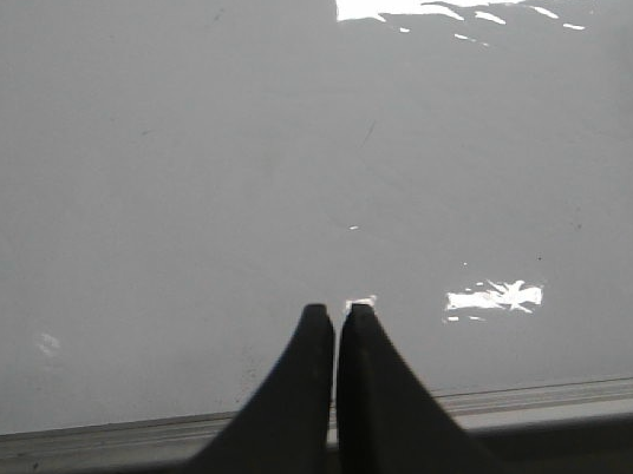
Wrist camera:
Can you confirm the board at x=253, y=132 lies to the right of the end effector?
no
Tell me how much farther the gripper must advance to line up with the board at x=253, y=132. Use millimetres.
~182mm
